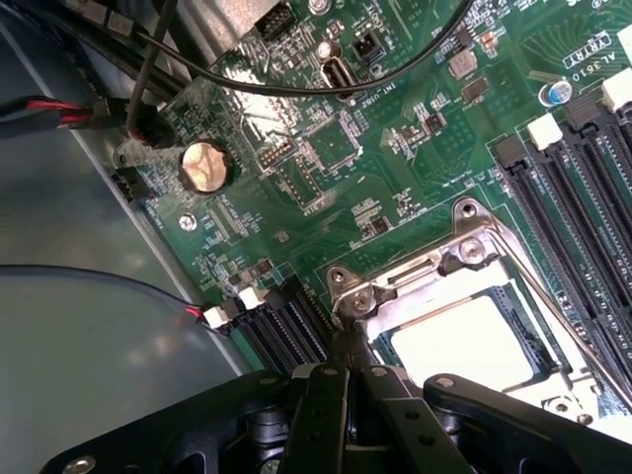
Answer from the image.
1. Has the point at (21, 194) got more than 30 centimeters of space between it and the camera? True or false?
False
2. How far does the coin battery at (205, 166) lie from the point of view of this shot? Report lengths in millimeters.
157 millimeters
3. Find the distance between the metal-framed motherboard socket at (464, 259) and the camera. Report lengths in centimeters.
13.9 centimeters
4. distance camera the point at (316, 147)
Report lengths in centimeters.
14.8 centimeters
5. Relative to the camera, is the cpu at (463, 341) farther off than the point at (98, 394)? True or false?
True
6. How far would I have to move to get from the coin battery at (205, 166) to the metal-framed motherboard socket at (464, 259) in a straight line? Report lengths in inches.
4.2 inches
